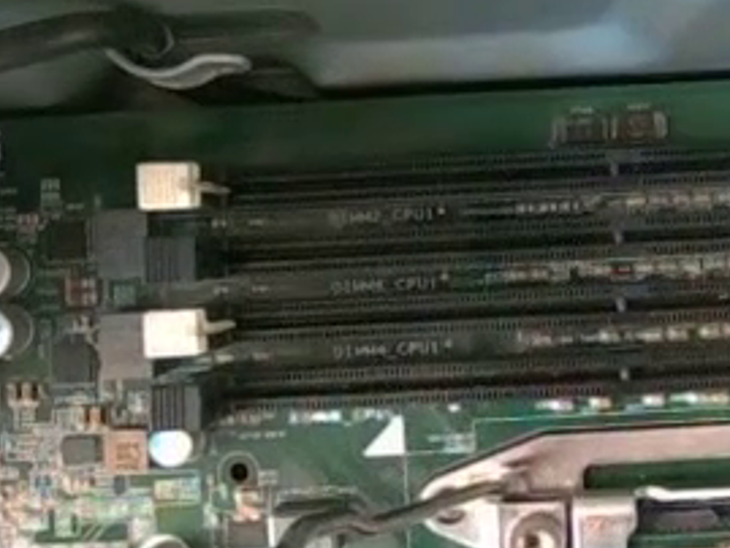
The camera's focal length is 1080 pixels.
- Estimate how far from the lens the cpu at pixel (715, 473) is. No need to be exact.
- Looks like 0.16 meters.
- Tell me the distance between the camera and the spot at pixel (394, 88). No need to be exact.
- It's roughly 0.17 meters from the lens.
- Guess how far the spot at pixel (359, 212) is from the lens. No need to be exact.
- That's 0.17 meters.
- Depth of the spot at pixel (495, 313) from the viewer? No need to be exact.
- It's about 0.16 meters away.
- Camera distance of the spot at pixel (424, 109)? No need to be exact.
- It's roughly 0.16 meters from the lens.
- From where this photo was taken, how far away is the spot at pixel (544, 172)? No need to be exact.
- 0.16 meters or so.
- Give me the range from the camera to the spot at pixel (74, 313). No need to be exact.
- Approximately 0.17 meters.
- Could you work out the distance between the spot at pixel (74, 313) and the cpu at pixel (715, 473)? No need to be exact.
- Estimated: 0.10 meters.
